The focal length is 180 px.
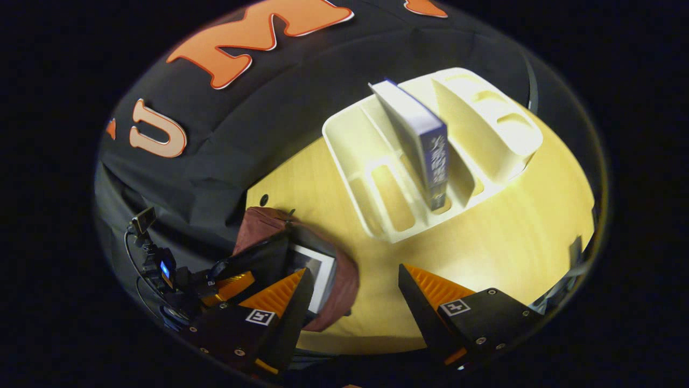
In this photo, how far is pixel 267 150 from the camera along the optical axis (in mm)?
534

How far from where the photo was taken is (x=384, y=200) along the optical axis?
373 millimetres

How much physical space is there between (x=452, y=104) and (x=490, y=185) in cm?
19.1

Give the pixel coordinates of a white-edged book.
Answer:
(317, 272)

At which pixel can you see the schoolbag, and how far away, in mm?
(263,223), 410 mm

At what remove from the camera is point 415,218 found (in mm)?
320

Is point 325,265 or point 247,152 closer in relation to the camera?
point 325,265

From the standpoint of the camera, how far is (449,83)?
210 mm

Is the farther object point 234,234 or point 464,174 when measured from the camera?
point 234,234

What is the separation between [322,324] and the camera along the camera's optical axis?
281 mm

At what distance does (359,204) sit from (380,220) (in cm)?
11.7

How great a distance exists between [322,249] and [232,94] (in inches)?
18.53

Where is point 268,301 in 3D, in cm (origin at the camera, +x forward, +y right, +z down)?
(8.6, -5.1, 7.6)

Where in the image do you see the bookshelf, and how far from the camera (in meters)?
(371, 184), 0.403 meters

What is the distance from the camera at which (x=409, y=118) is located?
5.39 inches

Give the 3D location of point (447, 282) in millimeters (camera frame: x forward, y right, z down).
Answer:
(96, 73, 68)

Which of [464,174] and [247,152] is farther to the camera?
[247,152]

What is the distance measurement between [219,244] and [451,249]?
0.999m

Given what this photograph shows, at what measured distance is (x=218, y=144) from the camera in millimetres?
413

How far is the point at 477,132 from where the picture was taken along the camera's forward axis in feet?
0.710
